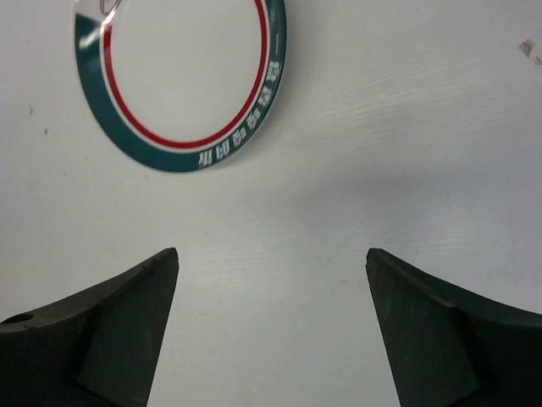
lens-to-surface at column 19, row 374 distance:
58 millimetres.
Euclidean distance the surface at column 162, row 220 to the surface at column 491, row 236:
281 millimetres.
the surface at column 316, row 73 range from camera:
250 millimetres.
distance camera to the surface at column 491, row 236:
236 millimetres.
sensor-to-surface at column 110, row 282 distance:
103 millimetres.
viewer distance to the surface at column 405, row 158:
243 millimetres.
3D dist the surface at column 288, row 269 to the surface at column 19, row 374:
245 millimetres.
